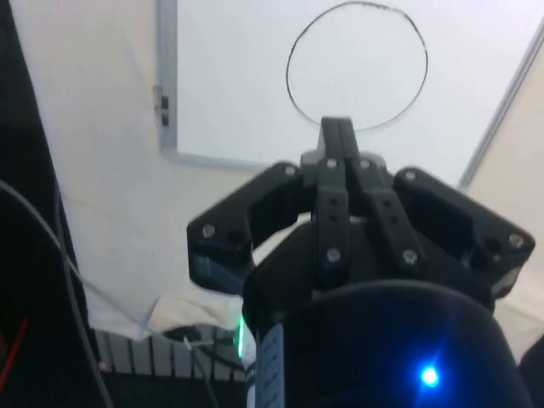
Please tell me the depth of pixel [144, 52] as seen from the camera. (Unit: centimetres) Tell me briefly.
Estimated at 56.7 centimetres.
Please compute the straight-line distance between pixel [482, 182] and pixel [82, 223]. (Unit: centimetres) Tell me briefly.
Looks like 55.7 centimetres.
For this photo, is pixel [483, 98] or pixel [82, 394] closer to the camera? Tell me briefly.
Pixel [483, 98] sits closer.
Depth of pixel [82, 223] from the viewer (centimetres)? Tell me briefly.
That's 75.9 centimetres.
